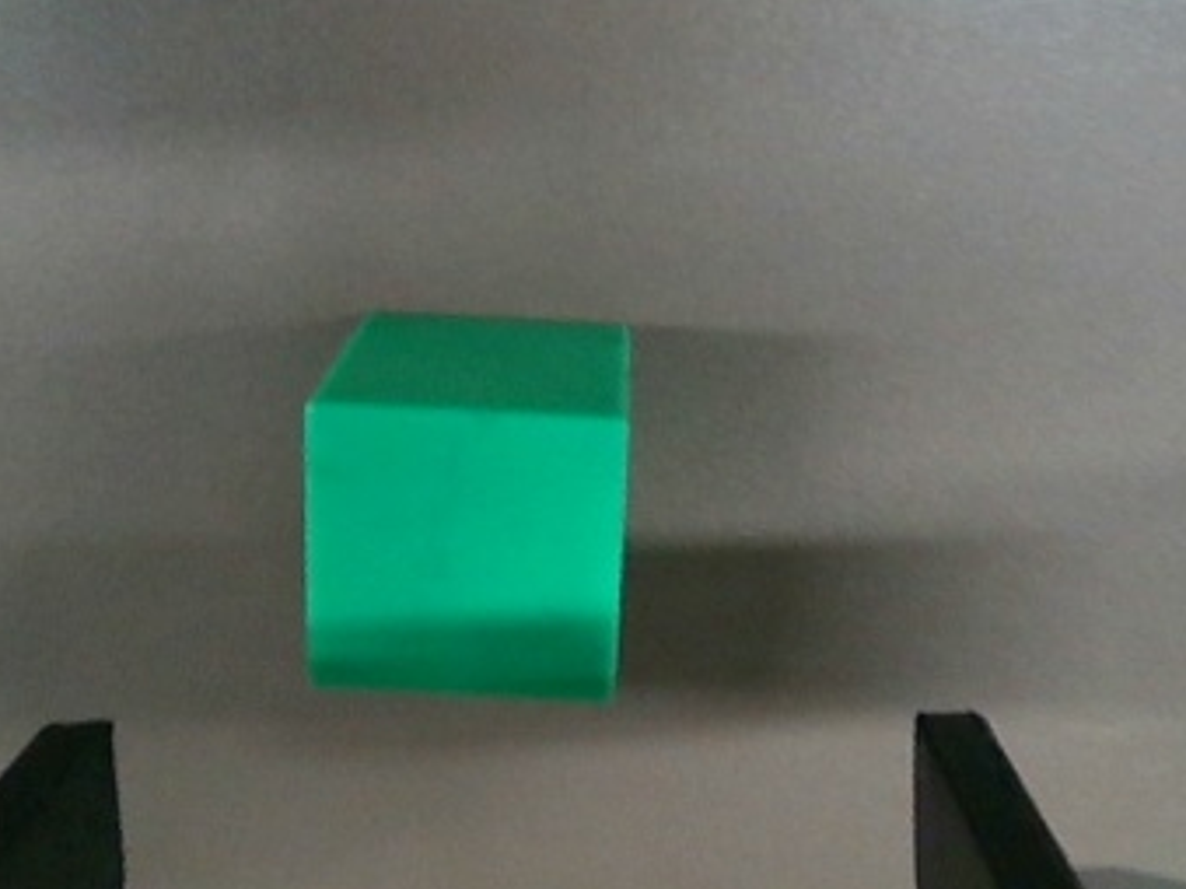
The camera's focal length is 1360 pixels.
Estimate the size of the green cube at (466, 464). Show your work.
Actual size ≈ 4.8 cm
Edges: (462, 696), (470, 315)
Apparent size = √((470 − 462)² + (696 − 315)²) = 381 px
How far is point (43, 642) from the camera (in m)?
0.194
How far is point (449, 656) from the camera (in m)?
0.153
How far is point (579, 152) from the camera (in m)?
0.175
